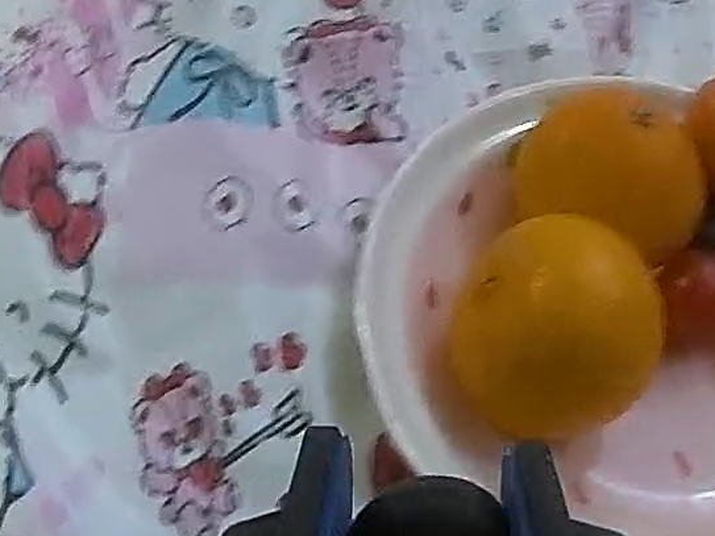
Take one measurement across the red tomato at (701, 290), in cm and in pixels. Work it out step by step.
True size ≈ 2.9 cm
Opposite edges: (697, 252), (707, 342)
Size in pixels = √((707 - 697)² + (342 - 252)²) = 91 px
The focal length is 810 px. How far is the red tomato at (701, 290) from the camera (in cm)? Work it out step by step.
Distance = focal length × true size / size in pixels = 810 × 2.9 / 91 = 25.8 cm
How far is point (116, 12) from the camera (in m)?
0.291
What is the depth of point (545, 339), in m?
0.207
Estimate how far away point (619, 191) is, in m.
0.243
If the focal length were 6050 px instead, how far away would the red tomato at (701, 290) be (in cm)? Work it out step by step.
Distance = focal length × true size / size in pixels = 6050 × 2.9 / 91 = 192.8 cm
